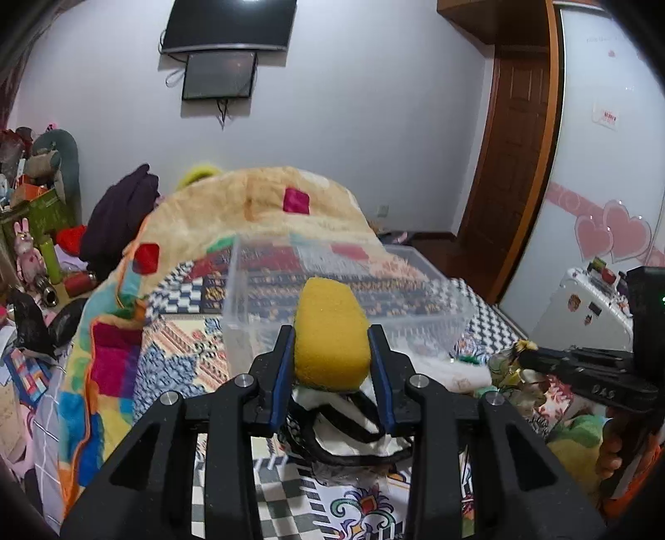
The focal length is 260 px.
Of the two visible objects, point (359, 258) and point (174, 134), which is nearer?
point (359, 258)

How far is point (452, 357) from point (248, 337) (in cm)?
24.4

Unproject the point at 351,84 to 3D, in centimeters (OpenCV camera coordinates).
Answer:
(11.5, -115.4, 130.0)

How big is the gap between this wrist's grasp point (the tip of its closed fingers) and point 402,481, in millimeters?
144

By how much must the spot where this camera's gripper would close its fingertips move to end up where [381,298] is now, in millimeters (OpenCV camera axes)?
(71, 10, 240)

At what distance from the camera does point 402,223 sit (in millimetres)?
2045

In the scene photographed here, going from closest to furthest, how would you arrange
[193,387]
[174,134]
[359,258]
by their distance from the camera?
[193,387], [359,258], [174,134]

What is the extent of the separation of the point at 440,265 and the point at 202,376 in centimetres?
190.6

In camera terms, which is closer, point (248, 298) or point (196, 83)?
point (248, 298)

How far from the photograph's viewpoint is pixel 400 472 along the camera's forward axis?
150mm

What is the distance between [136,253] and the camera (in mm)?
502

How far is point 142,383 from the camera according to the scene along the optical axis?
0.17m

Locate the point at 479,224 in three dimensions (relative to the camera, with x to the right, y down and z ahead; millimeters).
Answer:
(1281, -381, 1963)

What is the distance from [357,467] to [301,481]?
0.138 ft

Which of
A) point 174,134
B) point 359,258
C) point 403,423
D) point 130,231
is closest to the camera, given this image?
point 403,423

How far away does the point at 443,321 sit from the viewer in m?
0.23

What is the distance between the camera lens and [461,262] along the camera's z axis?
2.01 m

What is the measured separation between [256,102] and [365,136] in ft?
2.44

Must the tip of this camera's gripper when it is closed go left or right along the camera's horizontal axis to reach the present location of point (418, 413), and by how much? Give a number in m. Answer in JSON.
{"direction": "right", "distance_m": 0.026}

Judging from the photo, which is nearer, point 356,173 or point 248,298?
point 248,298

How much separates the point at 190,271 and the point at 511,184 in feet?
7.02

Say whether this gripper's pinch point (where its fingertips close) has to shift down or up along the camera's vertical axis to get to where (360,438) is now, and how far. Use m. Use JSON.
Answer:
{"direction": "down", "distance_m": 0.069}

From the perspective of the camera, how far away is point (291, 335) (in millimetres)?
108

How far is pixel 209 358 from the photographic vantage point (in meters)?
0.22

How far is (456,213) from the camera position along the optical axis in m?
2.19

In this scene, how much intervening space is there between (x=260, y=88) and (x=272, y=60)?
0.19 meters

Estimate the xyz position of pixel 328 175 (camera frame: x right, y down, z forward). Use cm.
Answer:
(-3.0, -61.3, 160.5)
